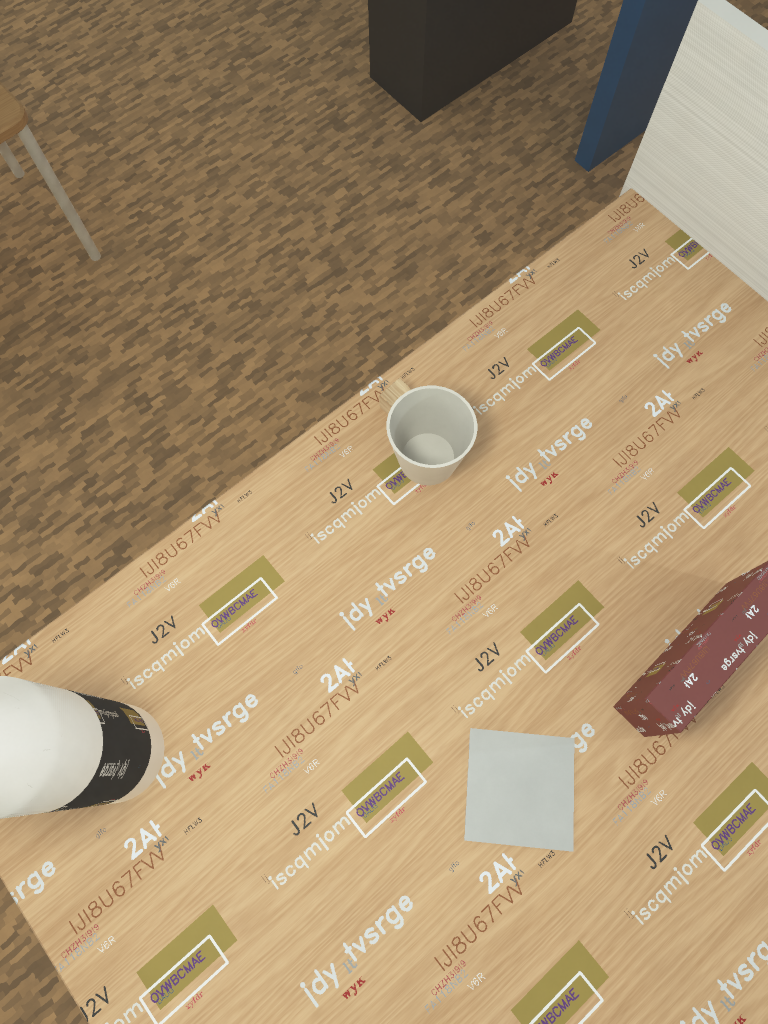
does the camera sit more than 80 centimetres from the box at (700, 658)
no
What depth does the camera see the cup at (431, 432) at? Round it.
78 centimetres
If you measured straight from the box at (700, 658) to the cup at (431, 432) with a ruler, what would you get? Round it.
34 centimetres
is the point at (761, 614) behind the point at (389, 354) depth-wise
no
In this picture, how far from the camera is the tile at (520, 790)? Round it.
67 centimetres
Depth of the point at (110, 723) from the viewer? Round it.
56 centimetres
Now find how far the tile at (520, 790) is from the point at (600, 425). Round it.
38 centimetres
